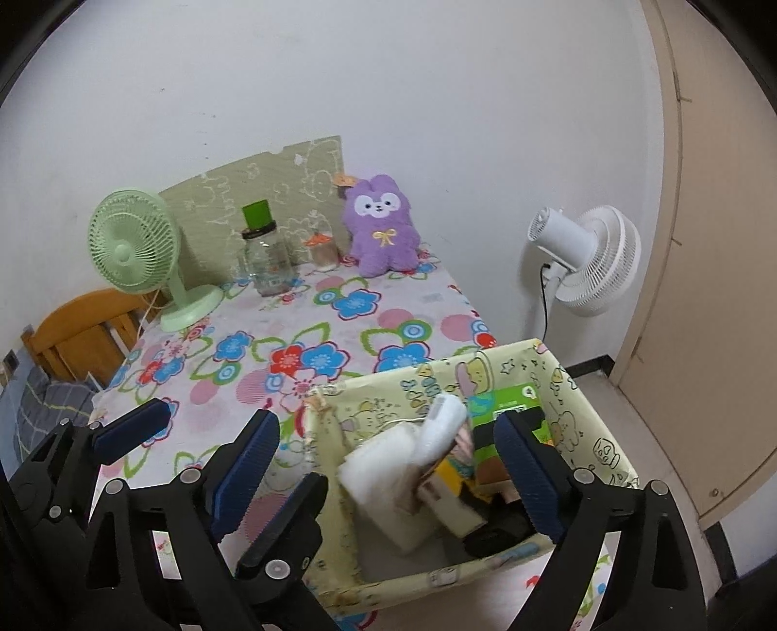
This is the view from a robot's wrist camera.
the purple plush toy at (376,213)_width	123 mm.
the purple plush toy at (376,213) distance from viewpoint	550 mm.
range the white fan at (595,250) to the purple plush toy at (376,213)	499 mm.
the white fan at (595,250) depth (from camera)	545 mm.
